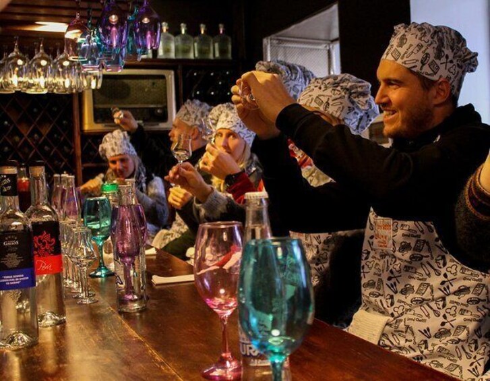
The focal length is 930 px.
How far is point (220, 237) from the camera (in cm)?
133.1
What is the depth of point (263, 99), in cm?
185.2
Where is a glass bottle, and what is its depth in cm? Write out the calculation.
Position in the image: (256, 232)
Endpoints: (256, 191), (257, 380)
Apparent size = √((257 − 256)² + (380 − 191)²) = 189 px
True size ≈ 24.7 cm
Distance from the camera = focal length × true size / apparent size = 930 × 24.7 / 189 = 121.5 cm
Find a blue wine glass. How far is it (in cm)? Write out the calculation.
Position in the image: (276, 298)
Endpoints: (273, 239), (278, 380)
Apparent size = √((278 − 273)² + (380 − 239)²) = 141 px
True size ≈ 16.5 cm
Distance from the camera = focal length × true size / apparent size = 930 × 16.5 / 141 = 108.8 cm
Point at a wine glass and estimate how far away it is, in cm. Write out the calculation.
Position in the image: (220, 284)
Endpoints: (217, 222), (224, 379)
Apparent size = √((224 − 217)² + (379 − 222)²) = 157 px
True size ≈ 22.3 cm
Distance from the camera = focal length × true size / apparent size = 930 × 22.3 / 157 = 132.1 cm
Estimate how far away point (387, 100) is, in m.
2.104
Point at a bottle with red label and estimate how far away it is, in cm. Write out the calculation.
Position in the image: (46, 251)
Endpoints: (36, 161), (52, 324)
Apparent size = √((52 − 36)² + (324 − 161)²) = 164 px
True size ≈ 29.6 cm
Distance from the camera = focal length × true size / apparent size = 930 × 29.6 / 164 = 167.9 cm
